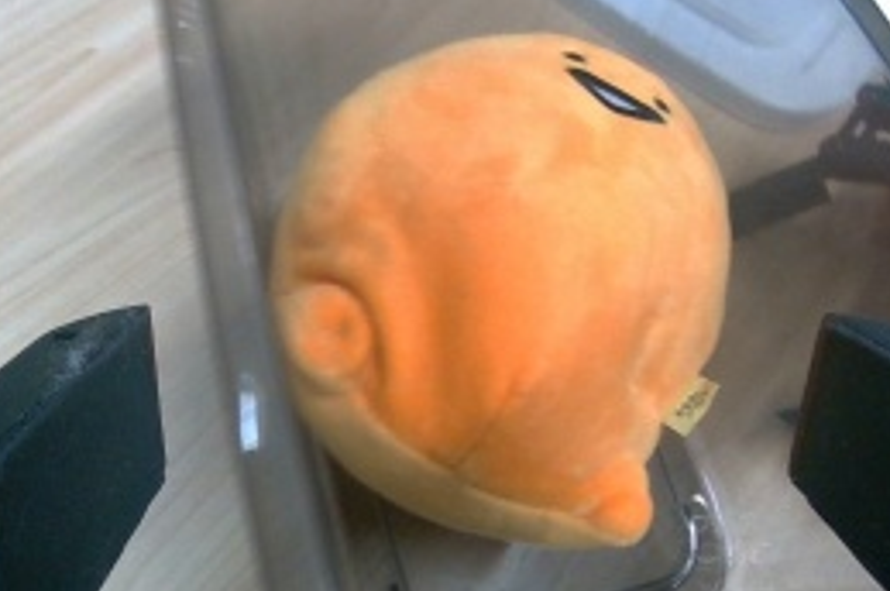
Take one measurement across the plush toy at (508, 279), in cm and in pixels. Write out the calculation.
True span ≈ 11.7 cm
Edges: (292, 198), (710, 356)
Span in the image = √((710 − 292)² + (356 − 198)²) = 447 px
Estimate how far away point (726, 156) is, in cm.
32.3
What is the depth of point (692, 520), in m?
0.254
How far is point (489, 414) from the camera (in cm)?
16.6
